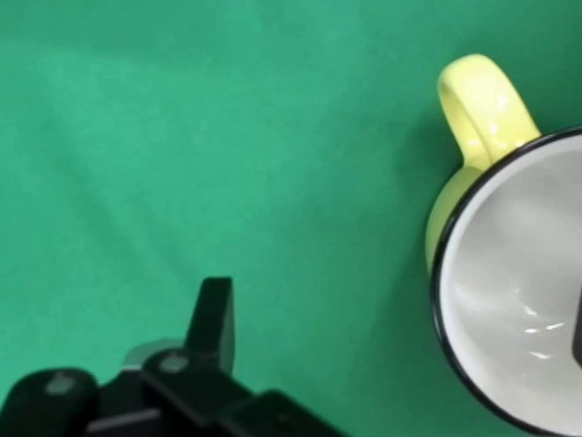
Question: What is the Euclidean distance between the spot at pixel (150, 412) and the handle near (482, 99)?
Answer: 141 mm.

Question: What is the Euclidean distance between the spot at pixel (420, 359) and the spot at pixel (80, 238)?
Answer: 165 mm.

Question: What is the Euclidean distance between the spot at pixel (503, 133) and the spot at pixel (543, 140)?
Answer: 20 mm.

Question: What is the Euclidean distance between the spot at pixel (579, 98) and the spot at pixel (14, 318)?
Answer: 272 mm.

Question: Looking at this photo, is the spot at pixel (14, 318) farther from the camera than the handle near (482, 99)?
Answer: Yes.

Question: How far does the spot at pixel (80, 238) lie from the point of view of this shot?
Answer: 296 mm.

